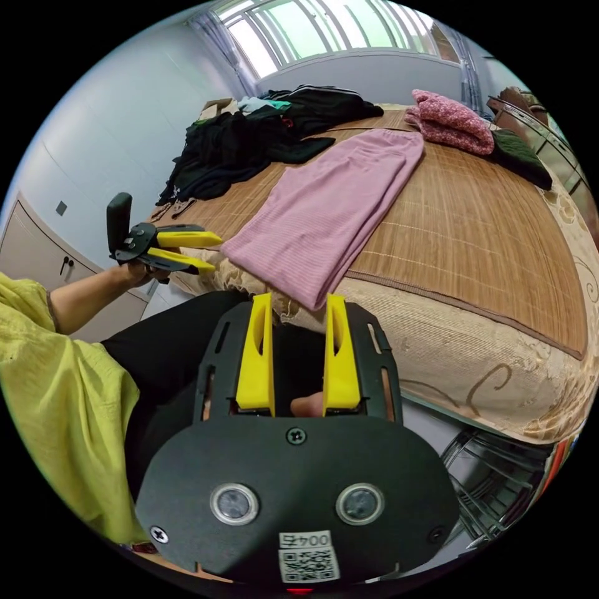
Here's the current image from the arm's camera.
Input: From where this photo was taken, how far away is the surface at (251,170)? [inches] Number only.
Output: 26.6
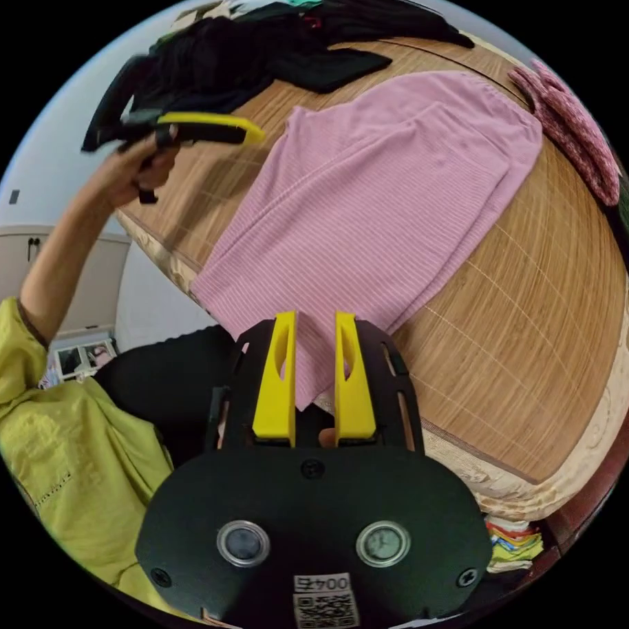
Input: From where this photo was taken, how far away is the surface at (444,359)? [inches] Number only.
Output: 9.3
